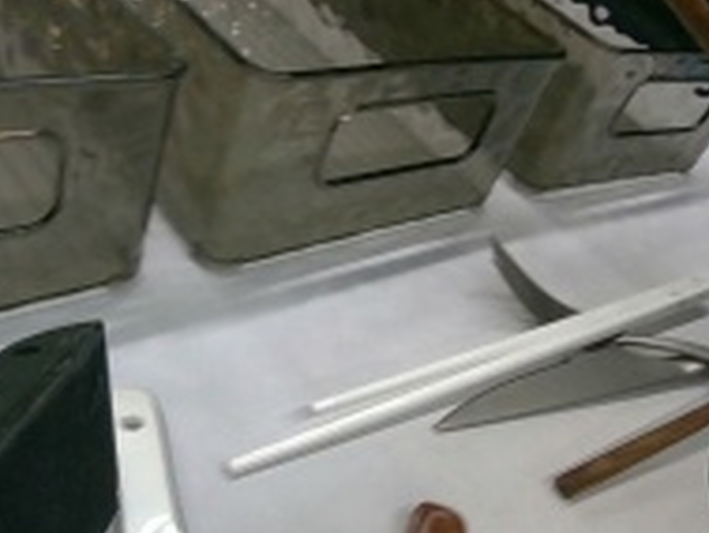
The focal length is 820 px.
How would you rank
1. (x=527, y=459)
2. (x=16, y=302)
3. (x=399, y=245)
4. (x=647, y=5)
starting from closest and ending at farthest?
(x=16, y=302)
(x=527, y=459)
(x=399, y=245)
(x=647, y=5)

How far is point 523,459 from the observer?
0.843 feet

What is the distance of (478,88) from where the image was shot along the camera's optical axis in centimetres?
30.1

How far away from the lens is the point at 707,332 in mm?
349

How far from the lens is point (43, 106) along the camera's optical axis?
0.198 meters

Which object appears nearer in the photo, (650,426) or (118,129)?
(118,129)

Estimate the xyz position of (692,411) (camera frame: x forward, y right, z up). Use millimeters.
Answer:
(305, 128, -55)

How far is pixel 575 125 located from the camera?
369 mm

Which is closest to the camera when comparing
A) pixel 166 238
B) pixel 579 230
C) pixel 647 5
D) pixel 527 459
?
pixel 527 459

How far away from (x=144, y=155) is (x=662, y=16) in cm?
36.0

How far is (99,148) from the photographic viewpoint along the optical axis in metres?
0.217

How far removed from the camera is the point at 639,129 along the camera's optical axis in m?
0.403

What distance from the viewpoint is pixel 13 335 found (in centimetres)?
23.1

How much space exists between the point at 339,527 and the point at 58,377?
0.149m

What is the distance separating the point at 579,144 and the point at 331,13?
0.149 m

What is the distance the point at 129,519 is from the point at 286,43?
30.4 centimetres

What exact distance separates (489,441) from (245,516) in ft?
0.286

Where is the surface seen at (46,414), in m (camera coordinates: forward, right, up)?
(0.077, -0.029, -0.014)

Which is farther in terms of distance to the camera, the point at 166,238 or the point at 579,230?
the point at 579,230

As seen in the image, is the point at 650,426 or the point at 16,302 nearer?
the point at 16,302

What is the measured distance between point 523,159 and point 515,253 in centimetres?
5.8

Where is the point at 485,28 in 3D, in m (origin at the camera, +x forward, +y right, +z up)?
(0.354, 0.056, 0.102)

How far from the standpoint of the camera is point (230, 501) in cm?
21.1
